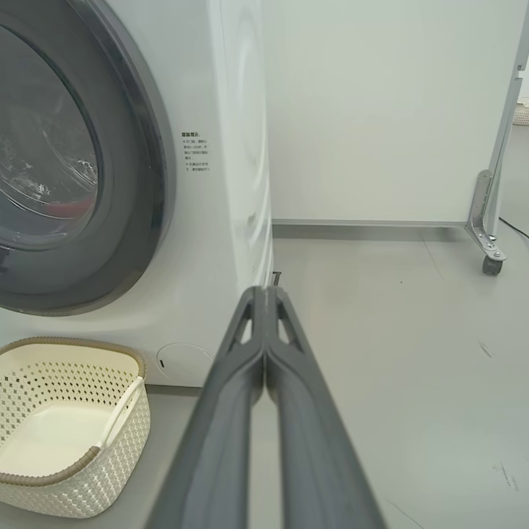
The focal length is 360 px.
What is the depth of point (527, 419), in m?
0.548
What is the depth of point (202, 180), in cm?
42.7
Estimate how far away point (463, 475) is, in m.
0.487
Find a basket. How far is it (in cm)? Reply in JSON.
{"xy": [40, 434], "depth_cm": 60.3}
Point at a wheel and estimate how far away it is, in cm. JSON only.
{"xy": [490, 265], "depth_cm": 85.9}
